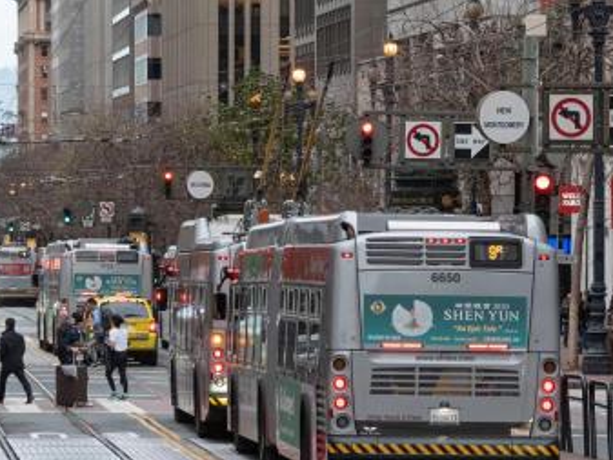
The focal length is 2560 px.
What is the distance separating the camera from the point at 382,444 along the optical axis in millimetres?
24596

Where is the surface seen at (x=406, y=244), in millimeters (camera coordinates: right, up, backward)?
(961, -140, -24718)

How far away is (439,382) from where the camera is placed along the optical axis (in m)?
24.7

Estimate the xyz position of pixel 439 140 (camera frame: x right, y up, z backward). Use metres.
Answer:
(2.35, 1.58, -45.58)

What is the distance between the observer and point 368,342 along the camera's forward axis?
24.7m

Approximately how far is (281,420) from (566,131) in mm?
11057

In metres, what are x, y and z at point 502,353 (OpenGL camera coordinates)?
(1.89, -1.19, -24.76)

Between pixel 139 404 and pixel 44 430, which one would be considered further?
pixel 139 404

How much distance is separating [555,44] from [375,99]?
54.6 feet

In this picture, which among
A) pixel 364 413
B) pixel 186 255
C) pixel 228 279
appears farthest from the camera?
pixel 186 255

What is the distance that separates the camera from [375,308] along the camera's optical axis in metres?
24.7

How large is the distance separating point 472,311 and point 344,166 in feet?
178

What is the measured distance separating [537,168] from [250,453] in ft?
40.6

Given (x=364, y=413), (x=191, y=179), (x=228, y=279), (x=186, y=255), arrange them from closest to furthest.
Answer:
1. (x=364, y=413)
2. (x=228, y=279)
3. (x=186, y=255)
4. (x=191, y=179)

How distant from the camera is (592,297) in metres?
46.8

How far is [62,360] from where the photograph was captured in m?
49.2

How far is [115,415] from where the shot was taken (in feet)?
142

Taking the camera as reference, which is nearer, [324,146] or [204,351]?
[204,351]

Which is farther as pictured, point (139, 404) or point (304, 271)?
point (139, 404)

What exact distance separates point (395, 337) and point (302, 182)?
137ft

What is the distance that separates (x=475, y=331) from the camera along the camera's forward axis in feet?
81.3

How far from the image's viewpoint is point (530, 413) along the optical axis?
24.7 meters

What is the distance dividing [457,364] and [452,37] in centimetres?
3590
